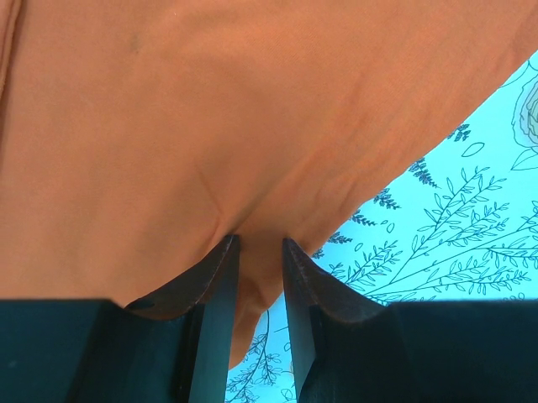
<question>Verify: TCP axis passes within 1 inch of the fabric @ (171, 125). True or false?</question>
<answer>false</answer>
<question>Let me know the depth of the fabric @ (171, 125). Report lengths in inches. No need to be exact. Digits only.</question>
<answer>5</answer>
